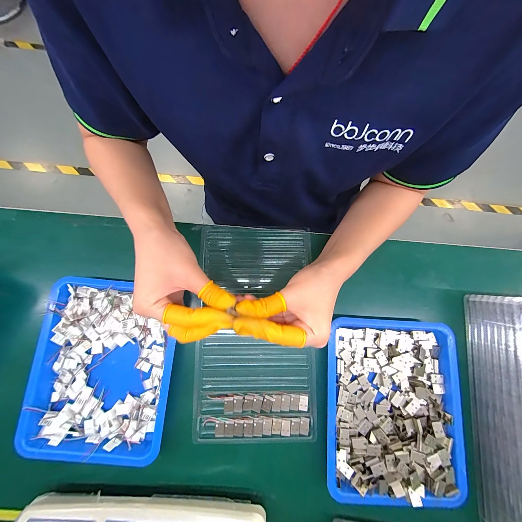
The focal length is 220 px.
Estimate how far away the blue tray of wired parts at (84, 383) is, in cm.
28.4
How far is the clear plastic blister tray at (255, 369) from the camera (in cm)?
31.7
